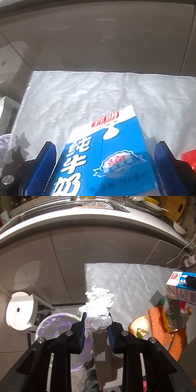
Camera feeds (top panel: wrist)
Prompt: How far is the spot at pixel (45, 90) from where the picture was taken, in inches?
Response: Roughly 13.6 in.

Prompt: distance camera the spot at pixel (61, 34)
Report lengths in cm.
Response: Roughly 38.0 cm.

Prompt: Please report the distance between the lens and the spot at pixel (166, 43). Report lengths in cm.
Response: Roughly 33.9 cm.

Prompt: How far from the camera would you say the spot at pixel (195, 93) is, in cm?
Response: Roughly 27.1 cm.

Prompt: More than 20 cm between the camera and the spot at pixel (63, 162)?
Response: No.

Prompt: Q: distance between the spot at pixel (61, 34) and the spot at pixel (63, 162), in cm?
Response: Roughly 33.0 cm.

